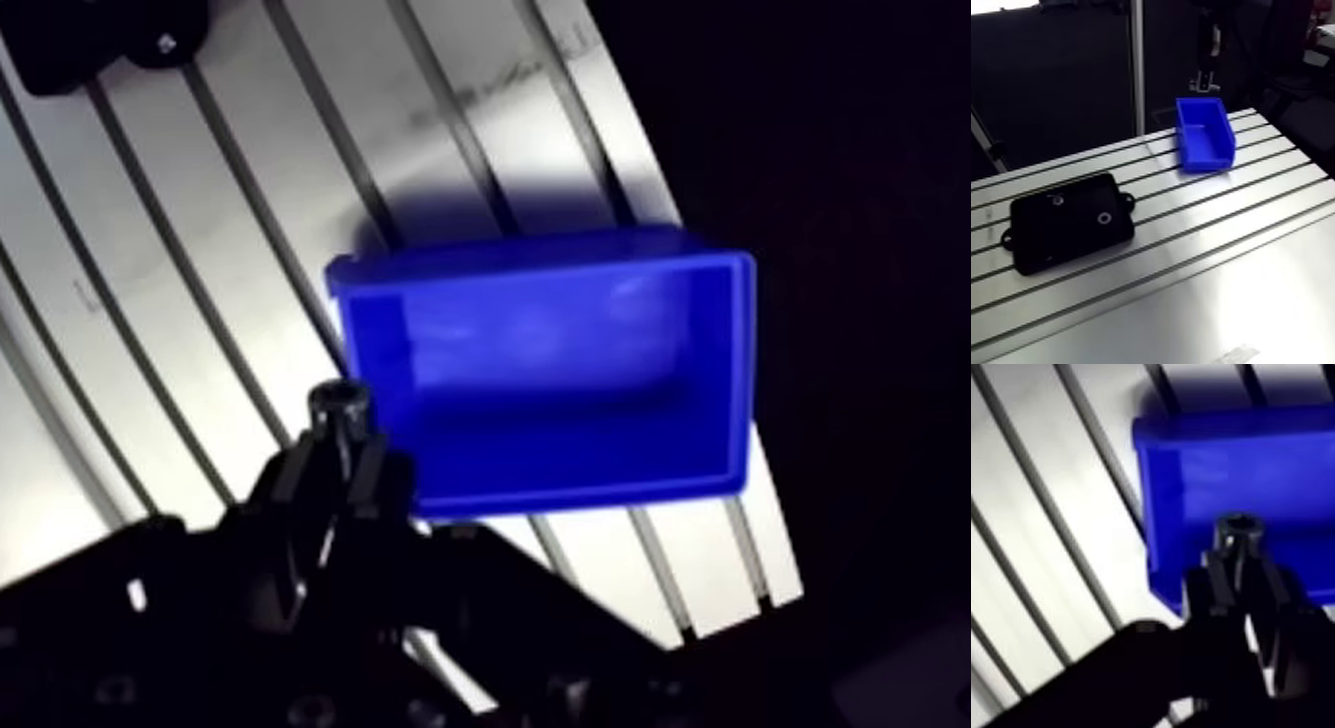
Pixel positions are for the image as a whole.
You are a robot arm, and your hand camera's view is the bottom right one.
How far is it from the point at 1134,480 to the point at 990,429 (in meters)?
0.098

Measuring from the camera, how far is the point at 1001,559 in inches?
15.03

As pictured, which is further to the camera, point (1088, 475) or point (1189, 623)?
point (1088, 475)

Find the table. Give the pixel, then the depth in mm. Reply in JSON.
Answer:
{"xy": [1036, 457], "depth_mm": 344}

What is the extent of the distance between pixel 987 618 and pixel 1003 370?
0.181 meters

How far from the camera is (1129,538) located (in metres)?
0.368

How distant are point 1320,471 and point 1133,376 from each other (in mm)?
135

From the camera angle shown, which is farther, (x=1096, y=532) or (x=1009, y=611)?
(x=1009, y=611)

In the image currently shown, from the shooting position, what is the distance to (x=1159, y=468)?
0.323m

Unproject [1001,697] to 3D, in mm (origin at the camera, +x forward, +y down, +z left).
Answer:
(429, 124, 122)

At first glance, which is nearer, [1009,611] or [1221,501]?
[1221,501]

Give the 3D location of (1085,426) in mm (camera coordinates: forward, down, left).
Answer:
(338, -74, 42)

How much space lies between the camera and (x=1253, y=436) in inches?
10.45

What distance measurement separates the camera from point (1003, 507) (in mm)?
359

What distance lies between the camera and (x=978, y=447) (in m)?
0.342

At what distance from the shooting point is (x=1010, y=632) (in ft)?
1.315

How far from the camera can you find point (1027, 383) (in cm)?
32.5

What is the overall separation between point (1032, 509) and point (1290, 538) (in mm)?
172
